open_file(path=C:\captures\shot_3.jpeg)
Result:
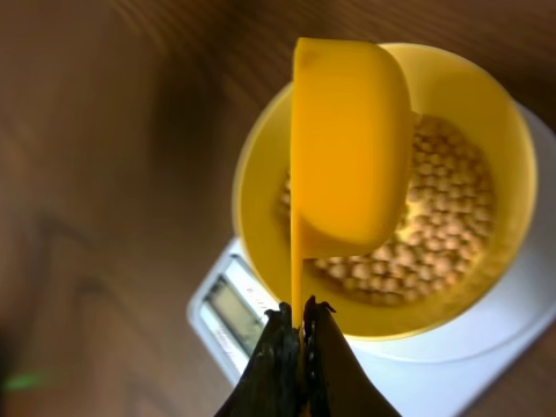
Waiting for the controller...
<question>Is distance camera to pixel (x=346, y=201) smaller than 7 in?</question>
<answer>yes</answer>
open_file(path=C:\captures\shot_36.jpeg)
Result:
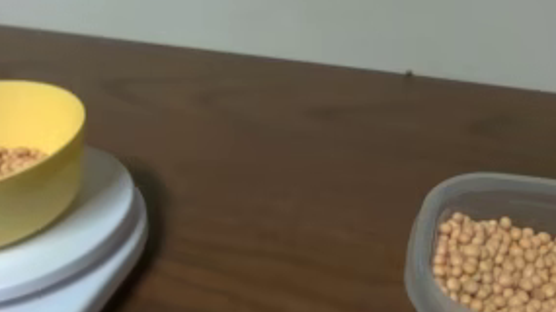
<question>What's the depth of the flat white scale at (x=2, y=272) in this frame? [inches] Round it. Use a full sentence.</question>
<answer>The flat white scale at (x=2, y=272) appears at a camera distance of 12 in.</answer>
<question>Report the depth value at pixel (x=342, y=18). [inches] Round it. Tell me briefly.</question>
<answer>In camera coordinates, pixel (x=342, y=18) has a depth of 24 in.</answer>
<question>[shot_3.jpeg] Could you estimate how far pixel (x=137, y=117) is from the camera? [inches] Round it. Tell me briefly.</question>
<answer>From the lens, pixel (x=137, y=117) is about 14 in away.</answer>
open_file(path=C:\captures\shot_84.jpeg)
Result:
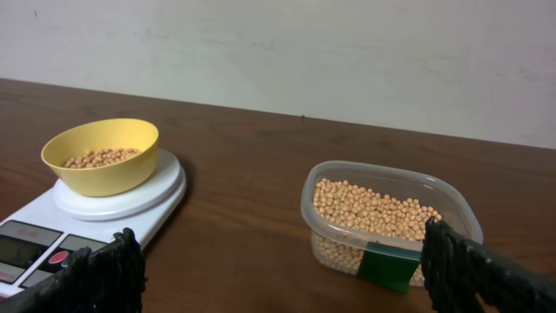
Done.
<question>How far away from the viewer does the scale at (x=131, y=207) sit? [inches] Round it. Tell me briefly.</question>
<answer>The scale at (x=131, y=207) sits 12 in from the camera.</answer>
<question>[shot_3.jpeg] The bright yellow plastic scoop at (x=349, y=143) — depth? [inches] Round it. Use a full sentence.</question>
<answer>The camera sees the bright yellow plastic scoop at (x=349, y=143) at a depth of 4 in.</answer>
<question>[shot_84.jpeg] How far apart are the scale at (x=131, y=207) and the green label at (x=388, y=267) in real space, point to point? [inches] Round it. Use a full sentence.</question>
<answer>The segment joining the scale at (x=131, y=207) and the green label at (x=388, y=267) has a length of 10 in.</answer>
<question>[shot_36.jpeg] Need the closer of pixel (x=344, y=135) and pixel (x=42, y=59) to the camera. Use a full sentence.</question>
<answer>Looking at pixel (x=344, y=135) and pixel (x=42, y=59), what sits nearer the lens is pixel (x=344, y=135).</answer>
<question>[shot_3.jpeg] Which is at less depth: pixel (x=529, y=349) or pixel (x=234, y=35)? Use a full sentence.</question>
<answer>Comparing how far pixel (x=529, y=349) and pixel (x=234, y=35) are from the camera, the nearer is pixel (x=529, y=349).</answer>
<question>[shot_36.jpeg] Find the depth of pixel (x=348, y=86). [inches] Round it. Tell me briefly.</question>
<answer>Measured from the camera, pixel (x=348, y=86) is 23 in away.</answer>
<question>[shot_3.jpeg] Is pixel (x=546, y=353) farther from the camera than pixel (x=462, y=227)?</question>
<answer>yes</answer>
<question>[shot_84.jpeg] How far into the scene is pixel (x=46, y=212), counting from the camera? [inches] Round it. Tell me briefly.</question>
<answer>The distance from the camera to pixel (x=46, y=212) is 12 in.</answer>
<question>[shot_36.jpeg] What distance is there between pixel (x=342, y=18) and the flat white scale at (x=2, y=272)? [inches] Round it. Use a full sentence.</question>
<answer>The 3D distance between pixel (x=342, y=18) and the flat white scale at (x=2, y=272) comes to 15 in.</answer>
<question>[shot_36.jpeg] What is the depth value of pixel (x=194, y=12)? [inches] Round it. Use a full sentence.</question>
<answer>Seen from the camera, pixel (x=194, y=12) lies at a depth of 25 in.</answer>
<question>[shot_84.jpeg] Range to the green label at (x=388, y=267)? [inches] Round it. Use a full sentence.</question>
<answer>The z-distance from the camera to the green label at (x=388, y=267) is 10 in.</answer>
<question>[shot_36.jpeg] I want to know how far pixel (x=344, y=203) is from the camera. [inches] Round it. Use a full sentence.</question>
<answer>The distance from the camera to pixel (x=344, y=203) comes out to 17 in.</answer>
